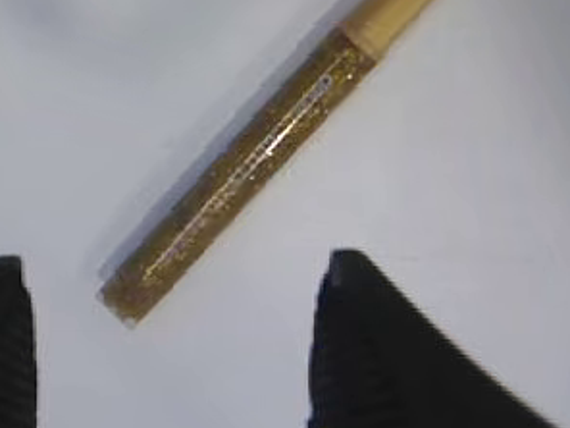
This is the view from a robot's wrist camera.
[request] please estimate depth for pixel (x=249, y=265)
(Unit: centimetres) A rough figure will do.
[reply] Its depth is about 26 cm.
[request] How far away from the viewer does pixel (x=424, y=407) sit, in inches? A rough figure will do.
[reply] Around 3 in.
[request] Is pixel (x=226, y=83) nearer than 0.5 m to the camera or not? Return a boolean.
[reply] True
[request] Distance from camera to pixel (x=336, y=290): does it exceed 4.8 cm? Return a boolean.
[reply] True
